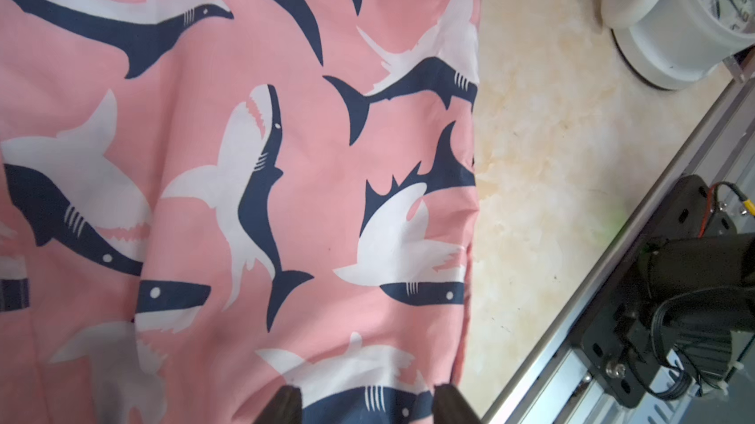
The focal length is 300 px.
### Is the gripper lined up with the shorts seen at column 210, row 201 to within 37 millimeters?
no

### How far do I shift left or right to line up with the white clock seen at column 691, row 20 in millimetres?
right by 265 millimeters

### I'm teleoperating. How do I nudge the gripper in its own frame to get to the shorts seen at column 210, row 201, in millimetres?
left by 87 millimeters / up by 26 millimeters / forward by 99 millimeters

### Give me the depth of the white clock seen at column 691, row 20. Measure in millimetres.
240 millimeters

